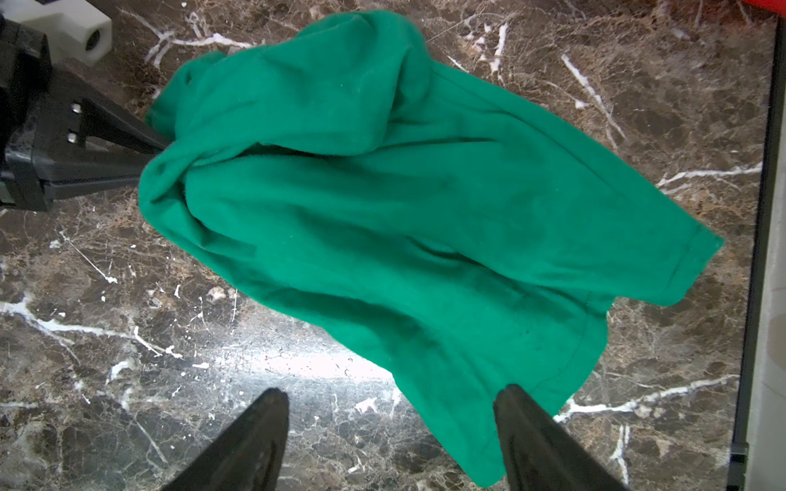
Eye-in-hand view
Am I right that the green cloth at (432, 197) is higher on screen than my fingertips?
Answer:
Yep.
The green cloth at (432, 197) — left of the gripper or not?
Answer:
nope
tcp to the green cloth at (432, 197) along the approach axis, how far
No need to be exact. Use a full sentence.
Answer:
The approach-axis offset between the TCP and the green cloth at (432, 197) is 15 centimeters.
